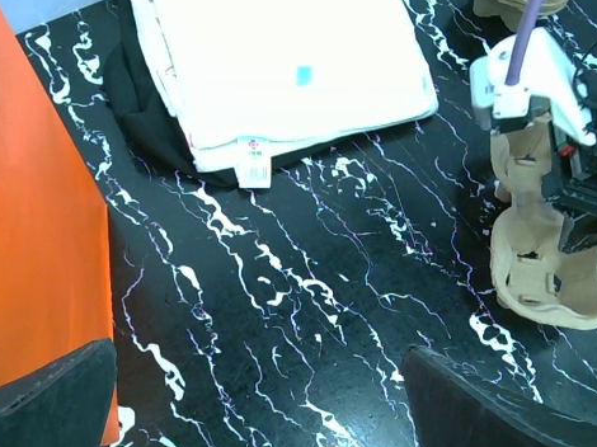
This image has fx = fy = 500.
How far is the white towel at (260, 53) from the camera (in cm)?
49.6
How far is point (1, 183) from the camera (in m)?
0.219
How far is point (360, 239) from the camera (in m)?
0.448
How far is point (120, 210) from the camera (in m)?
0.450
